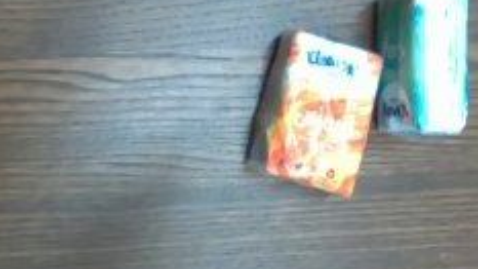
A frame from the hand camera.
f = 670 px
Measured against the orange box at (x=321, y=89), the teal packet falls to the right in the image.
The orange box at (x=321, y=89) is the target; the vertical direction the teal packet needs to travel in the image is down.
